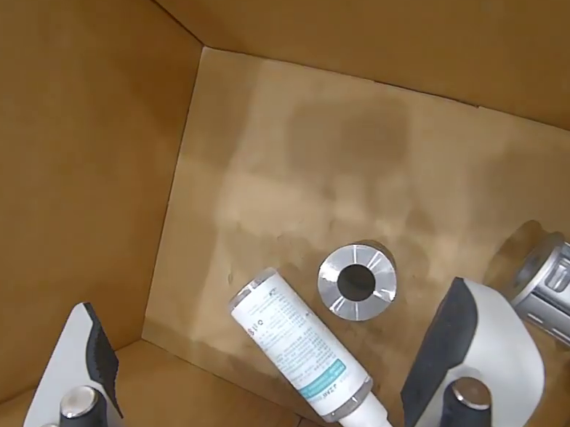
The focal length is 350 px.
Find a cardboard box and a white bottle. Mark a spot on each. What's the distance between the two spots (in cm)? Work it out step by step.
Cardboard box: at (130, 101), depth ≈ 19.3 cm
White bottle: at (298, 343), depth ≈ 20.3 cm
Gap in the image plane ≈ 16.6 cm
Depth gap = 20.3 − 19.3 = 1.0 cm
Straight-line distance = √(gap in the image plane² + depth gap²) = √(16.6² + 1.0²) = 16.6 cm
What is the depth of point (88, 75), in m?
0.16
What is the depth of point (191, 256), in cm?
25.9
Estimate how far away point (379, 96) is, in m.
0.20
